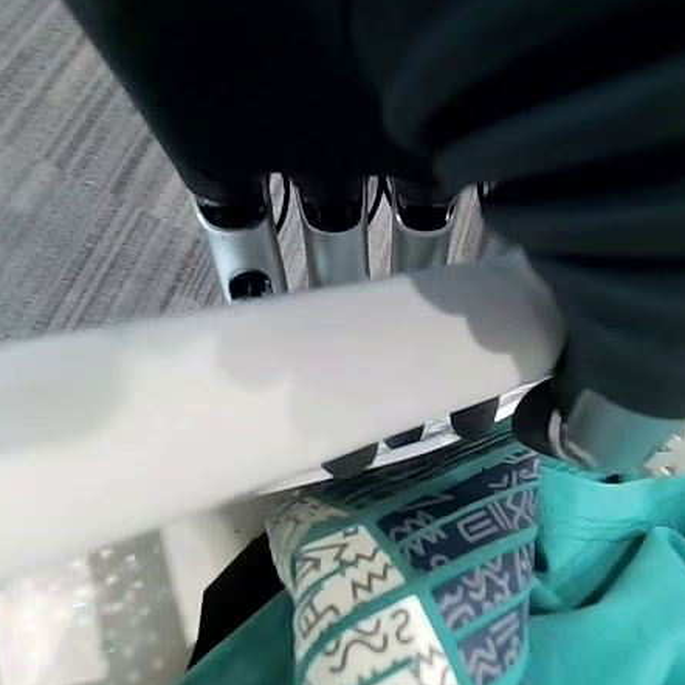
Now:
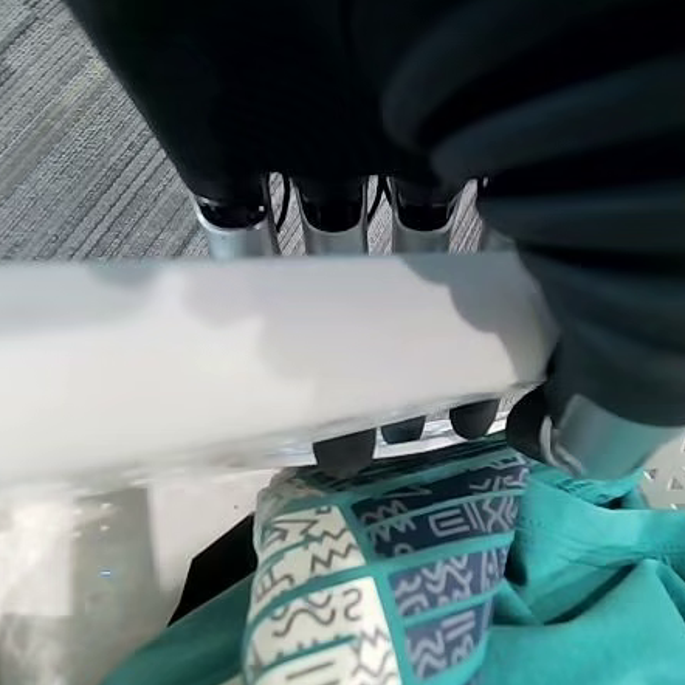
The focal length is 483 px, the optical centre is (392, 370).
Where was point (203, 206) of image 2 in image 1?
on the gripper
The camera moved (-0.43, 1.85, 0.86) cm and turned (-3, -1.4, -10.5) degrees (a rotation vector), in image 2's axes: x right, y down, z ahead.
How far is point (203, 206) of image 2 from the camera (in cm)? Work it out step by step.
Match in image 1: it moves with the camera, so can't triangulate
Estimated depth ~ 9.3 cm
